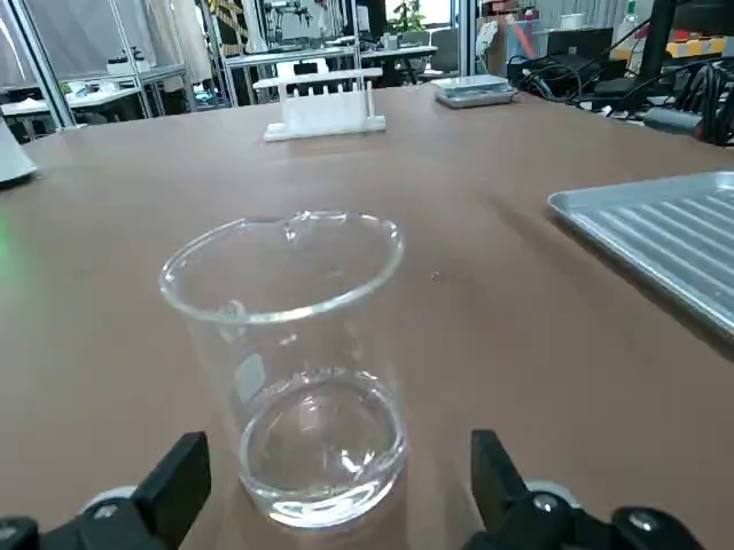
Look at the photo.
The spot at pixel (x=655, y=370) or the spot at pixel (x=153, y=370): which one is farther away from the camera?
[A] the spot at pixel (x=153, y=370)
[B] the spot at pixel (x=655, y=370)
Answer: [A]
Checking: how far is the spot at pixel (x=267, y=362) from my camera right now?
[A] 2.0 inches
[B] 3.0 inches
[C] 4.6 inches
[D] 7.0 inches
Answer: [D]
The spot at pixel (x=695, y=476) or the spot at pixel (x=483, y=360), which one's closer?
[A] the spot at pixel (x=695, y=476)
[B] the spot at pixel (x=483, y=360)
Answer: [A]
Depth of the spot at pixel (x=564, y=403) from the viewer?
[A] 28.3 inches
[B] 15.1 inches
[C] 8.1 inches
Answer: [C]
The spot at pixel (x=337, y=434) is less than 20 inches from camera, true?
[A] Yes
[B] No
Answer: [A]
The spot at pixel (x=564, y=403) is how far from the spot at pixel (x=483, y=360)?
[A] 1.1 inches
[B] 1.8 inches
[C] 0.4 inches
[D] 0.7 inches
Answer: [B]
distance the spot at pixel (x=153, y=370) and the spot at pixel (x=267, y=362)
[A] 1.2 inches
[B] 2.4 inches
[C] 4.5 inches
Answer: [C]
